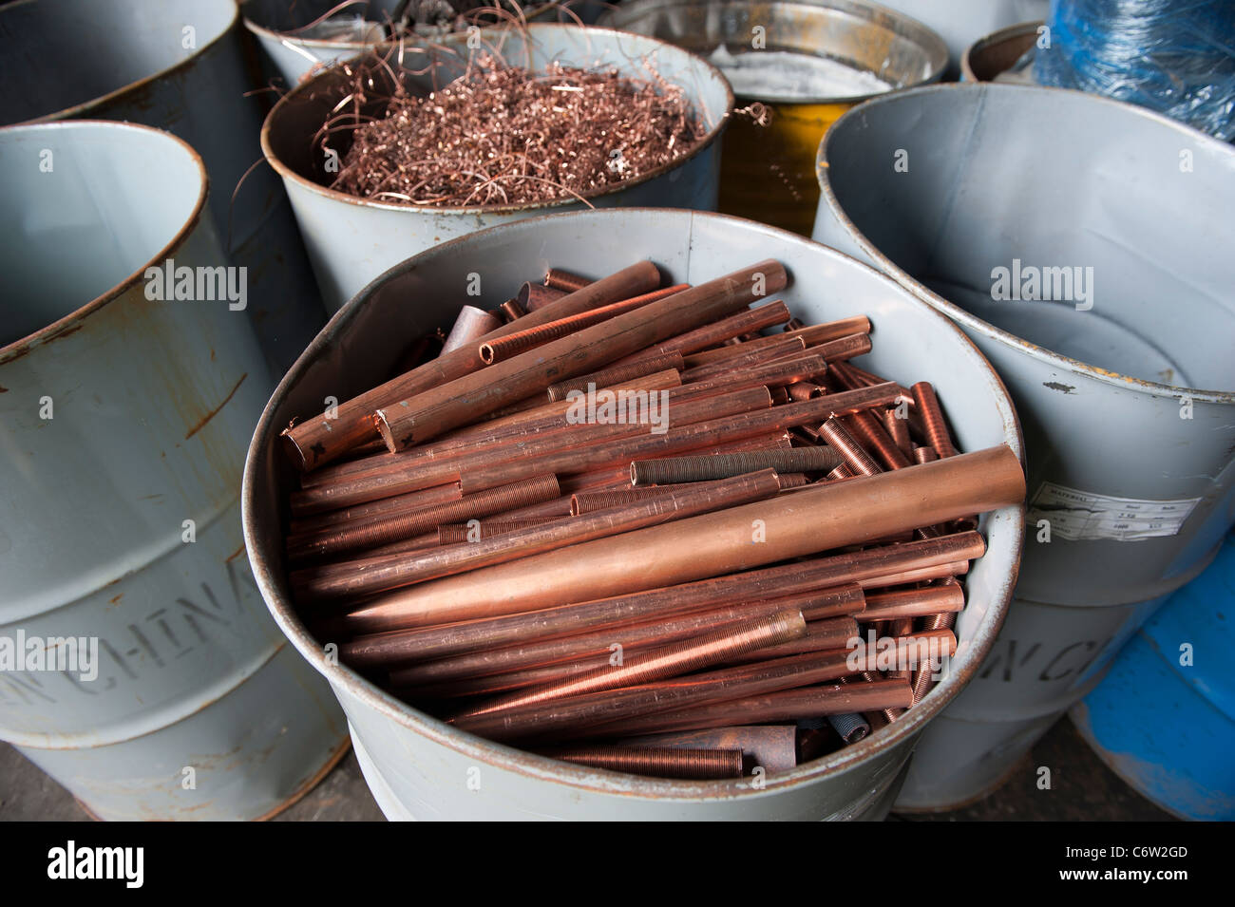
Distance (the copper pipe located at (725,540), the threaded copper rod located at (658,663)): 10.3 cm
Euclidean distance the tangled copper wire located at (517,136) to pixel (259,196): 43.4 cm
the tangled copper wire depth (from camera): 108.8 cm
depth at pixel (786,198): 136.6 cm
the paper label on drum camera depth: 80.3 cm
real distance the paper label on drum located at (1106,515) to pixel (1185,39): 66.7 cm
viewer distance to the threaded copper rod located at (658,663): 65.0 cm
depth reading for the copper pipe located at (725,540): 67.3 cm
